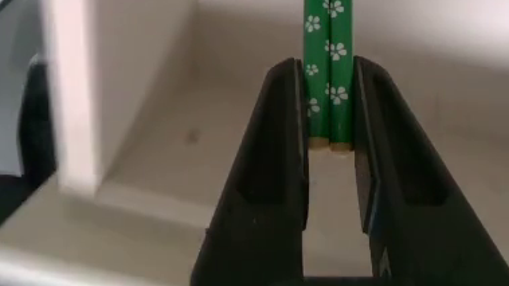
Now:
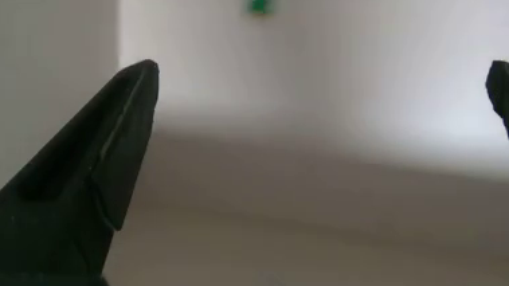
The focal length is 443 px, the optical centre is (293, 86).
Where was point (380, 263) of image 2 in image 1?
[449, 152]
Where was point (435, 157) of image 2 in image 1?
out of view
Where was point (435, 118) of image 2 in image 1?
out of view
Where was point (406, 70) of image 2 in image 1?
out of view
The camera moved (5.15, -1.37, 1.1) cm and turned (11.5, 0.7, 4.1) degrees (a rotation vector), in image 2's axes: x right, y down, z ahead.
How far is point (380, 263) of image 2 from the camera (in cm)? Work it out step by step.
Same point in image 1: (449, 152)
Lens distortion: small
Without the rotation = (449, 152) rotated by (-11.5, -0.7, -4.1) degrees = (458, 234)
Parallax in x = 458 − 380 = 78 px
Pixels from centre = 458 − 293 = 165 px
Depth = (focal length × move right − pixels from centre × move ahead) ÷ parallax = (443 × 5.15 − 165 × 1.1) ÷ 78 = (2281.45 − 181.5) ÷ 78 = 2099.95 ÷ 78 = 26.9 cm
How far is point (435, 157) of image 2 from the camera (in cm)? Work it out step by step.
Same point in image 1: out of view, so can't triangulate
Depth by eye ≈ 29.0 cm
